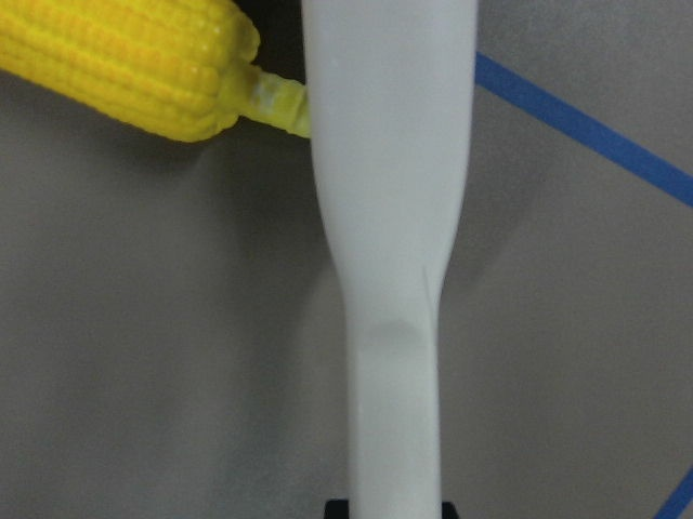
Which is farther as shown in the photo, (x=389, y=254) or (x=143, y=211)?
(x=143, y=211)

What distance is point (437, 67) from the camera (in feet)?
0.37

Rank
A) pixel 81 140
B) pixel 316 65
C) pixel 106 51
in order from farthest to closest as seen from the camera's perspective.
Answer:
pixel 81 140, pixel 106 51, pixel 316 65

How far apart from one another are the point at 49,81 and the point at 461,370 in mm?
183

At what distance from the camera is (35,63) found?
153 millimetres

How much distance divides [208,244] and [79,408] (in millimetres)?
92

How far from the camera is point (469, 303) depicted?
0.20 metres

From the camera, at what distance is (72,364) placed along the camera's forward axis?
0.21m

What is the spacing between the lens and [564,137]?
192mm

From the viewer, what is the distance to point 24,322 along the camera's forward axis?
20.6cm

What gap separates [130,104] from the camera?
15.7 centimetres

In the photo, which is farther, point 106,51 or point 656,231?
point 656,231

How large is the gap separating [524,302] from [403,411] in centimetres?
10.7

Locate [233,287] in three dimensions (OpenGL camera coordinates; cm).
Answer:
(-4.6, -1.2, -20.3)

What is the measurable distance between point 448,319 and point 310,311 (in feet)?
0.19

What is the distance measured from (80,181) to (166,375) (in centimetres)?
8.6

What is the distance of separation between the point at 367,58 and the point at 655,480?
0.735 feet

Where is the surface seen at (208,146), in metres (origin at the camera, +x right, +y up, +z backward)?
(-0.053, 0.043, -0.192)

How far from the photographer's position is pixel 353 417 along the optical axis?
0.390 feet

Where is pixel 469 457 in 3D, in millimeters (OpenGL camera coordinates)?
(53, -87, -218)

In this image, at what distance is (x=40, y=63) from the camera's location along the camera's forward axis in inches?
6.02

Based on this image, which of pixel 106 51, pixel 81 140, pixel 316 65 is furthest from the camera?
pixel 81 140
